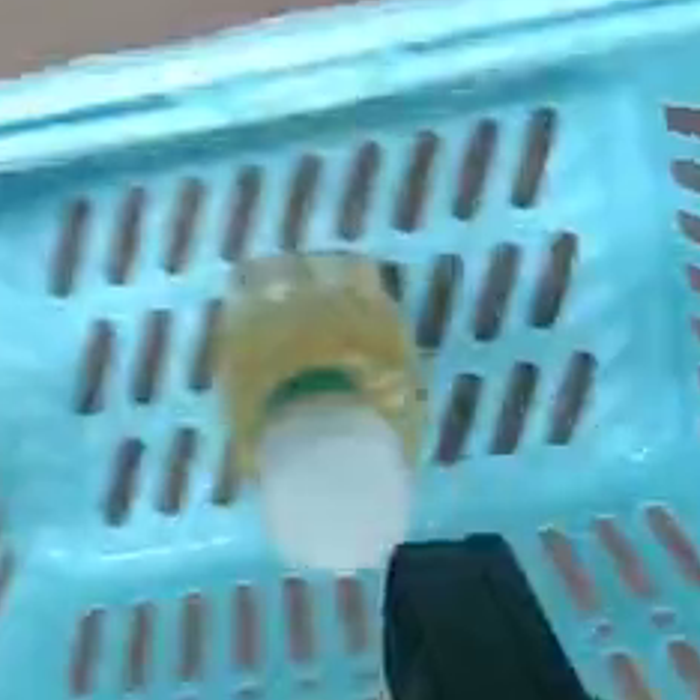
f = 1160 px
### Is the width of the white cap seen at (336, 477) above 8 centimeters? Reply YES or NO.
NO

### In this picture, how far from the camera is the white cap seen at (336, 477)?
28.0 centimeters

